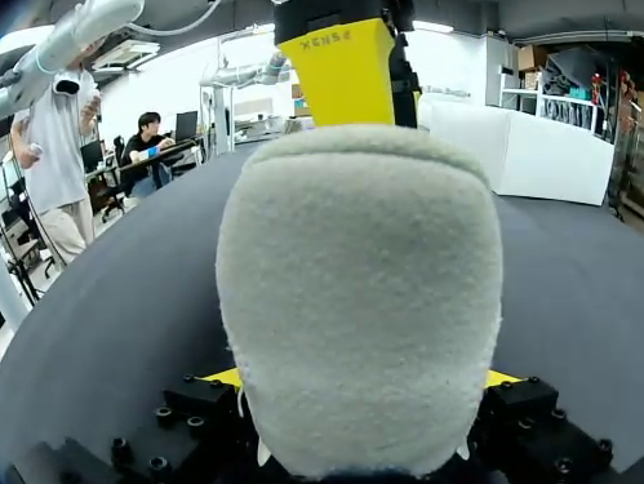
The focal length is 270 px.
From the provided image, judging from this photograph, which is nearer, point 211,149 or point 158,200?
point 158,200

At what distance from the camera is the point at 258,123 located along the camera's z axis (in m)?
3.89

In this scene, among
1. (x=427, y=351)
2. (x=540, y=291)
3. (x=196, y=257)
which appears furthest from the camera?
(x=196, y=257)

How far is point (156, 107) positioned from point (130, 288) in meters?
4.80

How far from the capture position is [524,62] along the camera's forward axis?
9.055 ft

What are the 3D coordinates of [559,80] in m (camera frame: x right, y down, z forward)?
(2.775, -2.155, 1.919)

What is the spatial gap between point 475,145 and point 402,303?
0.49 m

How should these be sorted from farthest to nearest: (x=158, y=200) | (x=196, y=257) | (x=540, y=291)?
(x=158, y=200)
(x=196, y=257)
(x=540, y=291)

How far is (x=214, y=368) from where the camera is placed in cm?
13.7

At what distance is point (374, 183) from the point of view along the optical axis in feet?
0.15

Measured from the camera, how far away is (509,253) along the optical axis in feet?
0.71

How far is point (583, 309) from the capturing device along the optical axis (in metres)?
0.14

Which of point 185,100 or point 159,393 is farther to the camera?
point 185,100

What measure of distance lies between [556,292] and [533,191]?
0.28m

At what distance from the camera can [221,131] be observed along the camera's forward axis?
75.59 inches

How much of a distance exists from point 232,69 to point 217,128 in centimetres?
51.5

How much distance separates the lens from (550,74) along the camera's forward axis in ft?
6.68

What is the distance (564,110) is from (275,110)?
4.12m

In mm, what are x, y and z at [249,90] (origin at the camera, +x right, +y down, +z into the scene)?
(-1236, -2428, 3792)

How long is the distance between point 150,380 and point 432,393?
0.16m

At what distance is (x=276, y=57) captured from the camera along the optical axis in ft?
4.09

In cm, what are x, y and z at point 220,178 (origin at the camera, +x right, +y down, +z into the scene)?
(-21.8, -13.5, 53.7)

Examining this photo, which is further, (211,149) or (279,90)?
(279,90)
